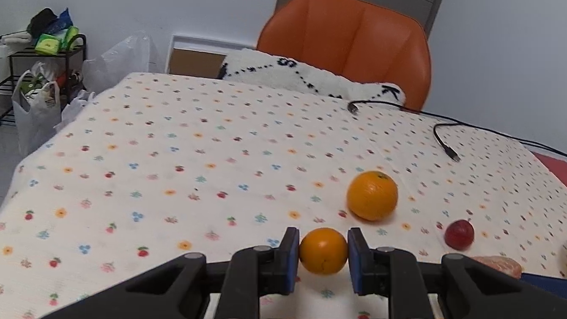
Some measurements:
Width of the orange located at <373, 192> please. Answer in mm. Best guess: 38 mm.
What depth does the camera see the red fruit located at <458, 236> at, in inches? 9.1 in.
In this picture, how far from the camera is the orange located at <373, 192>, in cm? Its depth is about 22.5 cm.
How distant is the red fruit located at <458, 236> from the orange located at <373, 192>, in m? Around 0.080 m, point to point.
